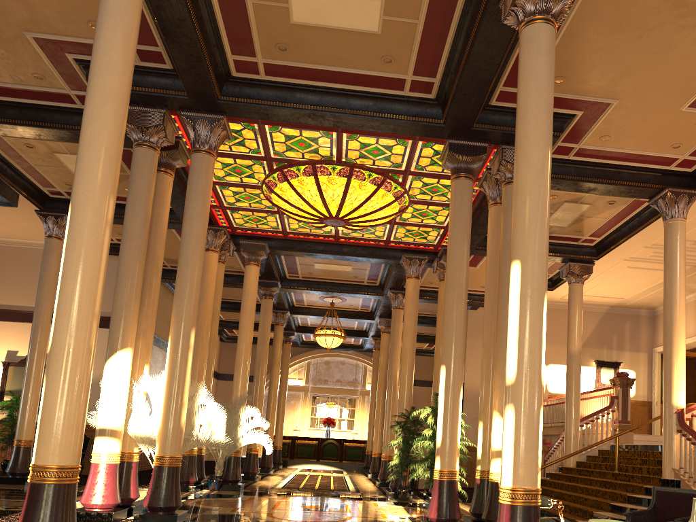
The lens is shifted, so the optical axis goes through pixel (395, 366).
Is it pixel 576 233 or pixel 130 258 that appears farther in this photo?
pixel 576 233

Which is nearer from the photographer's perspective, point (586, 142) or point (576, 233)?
point (586, 142)

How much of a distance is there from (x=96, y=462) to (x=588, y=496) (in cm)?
821

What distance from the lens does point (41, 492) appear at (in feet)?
15.4

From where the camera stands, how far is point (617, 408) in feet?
47.0

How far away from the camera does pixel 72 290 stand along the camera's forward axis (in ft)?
16.1

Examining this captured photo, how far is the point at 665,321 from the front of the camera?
1017 cm

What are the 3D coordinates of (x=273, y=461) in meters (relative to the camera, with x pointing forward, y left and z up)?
(24.91, 5.04, -4.03)

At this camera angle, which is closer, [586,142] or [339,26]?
[339,26]

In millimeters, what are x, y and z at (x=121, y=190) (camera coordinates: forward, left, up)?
(12387, 5779, 3682)

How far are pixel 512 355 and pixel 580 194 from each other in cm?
731

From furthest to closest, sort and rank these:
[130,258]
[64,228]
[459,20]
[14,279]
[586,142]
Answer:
[14,279] → [64,228] → [586,142] → [130,258] → [459,20]

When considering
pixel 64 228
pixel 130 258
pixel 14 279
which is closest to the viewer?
pixel 130 258

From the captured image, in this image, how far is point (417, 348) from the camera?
30.1 metres

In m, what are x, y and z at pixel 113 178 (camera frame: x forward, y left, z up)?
(5.19, 2.49, 1.65)

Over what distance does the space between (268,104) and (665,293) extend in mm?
7217

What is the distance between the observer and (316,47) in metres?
7.55

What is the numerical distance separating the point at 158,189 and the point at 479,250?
290 inches

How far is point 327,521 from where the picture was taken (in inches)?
361

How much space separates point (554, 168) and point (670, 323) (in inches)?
131

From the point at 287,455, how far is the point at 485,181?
1923 centimetres

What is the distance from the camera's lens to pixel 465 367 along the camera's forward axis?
64.7 feet

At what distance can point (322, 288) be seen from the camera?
1859 centimetres
